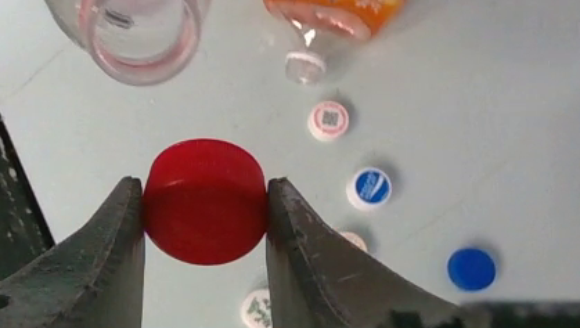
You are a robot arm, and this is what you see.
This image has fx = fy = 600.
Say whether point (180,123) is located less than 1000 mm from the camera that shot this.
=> yes
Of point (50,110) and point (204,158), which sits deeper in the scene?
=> point (50,110)
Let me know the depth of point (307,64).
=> 447 mm
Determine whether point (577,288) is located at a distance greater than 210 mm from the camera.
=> yes
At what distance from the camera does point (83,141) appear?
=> 438 mm
